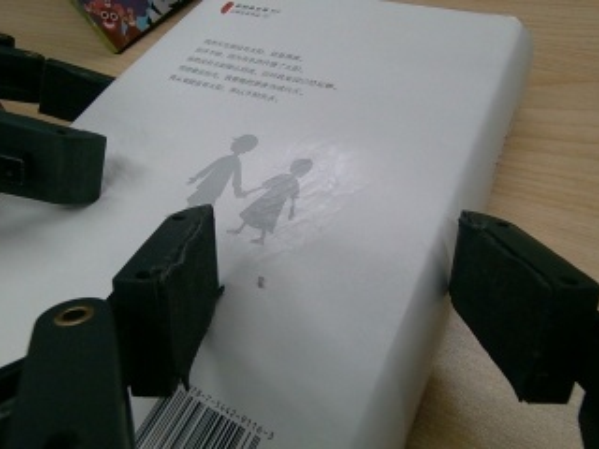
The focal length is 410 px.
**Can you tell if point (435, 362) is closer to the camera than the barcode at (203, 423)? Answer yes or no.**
no

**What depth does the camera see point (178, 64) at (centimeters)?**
17.6 cm

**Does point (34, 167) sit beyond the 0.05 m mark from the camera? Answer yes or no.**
yes

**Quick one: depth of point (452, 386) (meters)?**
0.118 m

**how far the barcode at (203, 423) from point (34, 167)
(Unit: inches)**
3.4 in

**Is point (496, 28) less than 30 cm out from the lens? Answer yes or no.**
yes

